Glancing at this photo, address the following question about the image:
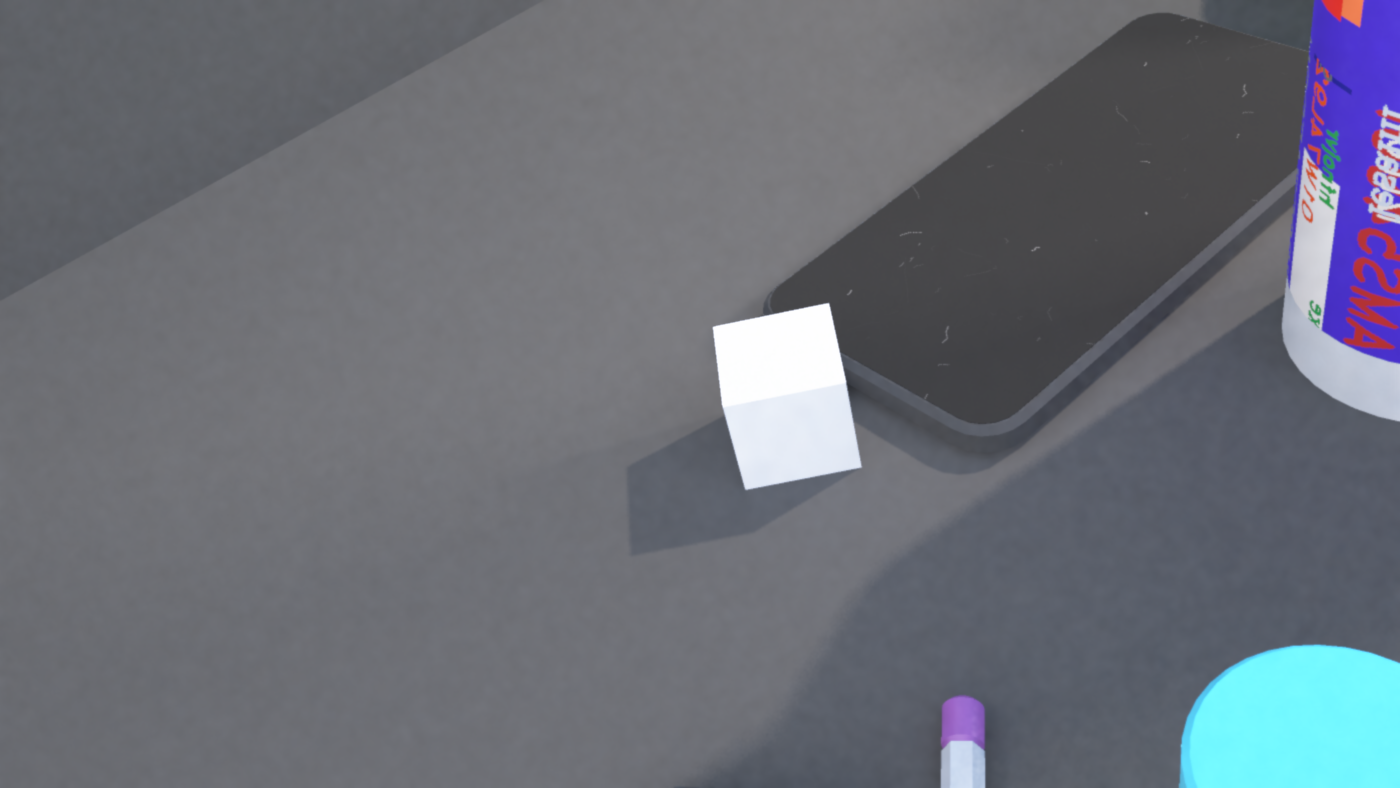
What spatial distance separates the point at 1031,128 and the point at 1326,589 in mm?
149

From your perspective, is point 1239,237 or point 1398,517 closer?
point 1398,517

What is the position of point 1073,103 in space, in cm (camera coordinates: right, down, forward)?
(9.6, -7.4, 36.0)

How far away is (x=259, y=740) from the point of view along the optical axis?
27.6 centimetres

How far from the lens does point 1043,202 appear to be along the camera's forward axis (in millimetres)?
333

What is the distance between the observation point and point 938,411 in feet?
0.958

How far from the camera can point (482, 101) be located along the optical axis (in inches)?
17.31

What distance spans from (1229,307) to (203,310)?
266mm

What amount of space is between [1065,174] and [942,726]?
15.4cm

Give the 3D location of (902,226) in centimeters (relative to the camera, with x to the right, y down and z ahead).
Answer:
(4.9, -4.0, 33.8)

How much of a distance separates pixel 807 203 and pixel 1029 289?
0.247 ft

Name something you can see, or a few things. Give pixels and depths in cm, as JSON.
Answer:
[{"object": "block", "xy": [786, 397], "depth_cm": 28.1}]

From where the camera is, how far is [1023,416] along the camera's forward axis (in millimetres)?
287

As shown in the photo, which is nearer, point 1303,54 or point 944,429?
point 944,429

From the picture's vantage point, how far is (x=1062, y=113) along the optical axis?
35.8cm

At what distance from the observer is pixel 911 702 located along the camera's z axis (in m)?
0.252

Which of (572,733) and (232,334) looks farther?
(232,334)

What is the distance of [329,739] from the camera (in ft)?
0.896
